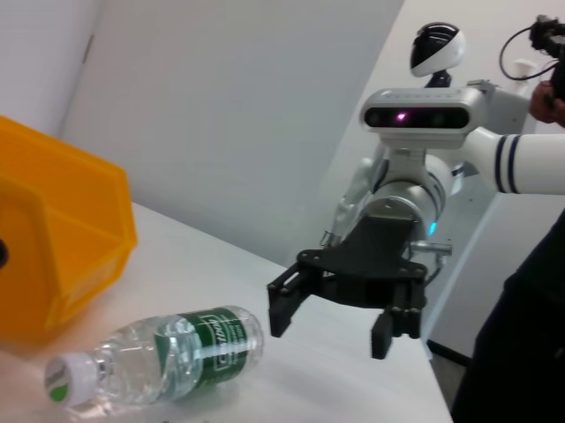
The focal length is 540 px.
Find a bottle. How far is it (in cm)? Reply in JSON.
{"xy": [163, 357], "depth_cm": 36.8}
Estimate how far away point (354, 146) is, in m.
2.800
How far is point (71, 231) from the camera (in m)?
0.490
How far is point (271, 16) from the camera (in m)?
0.762
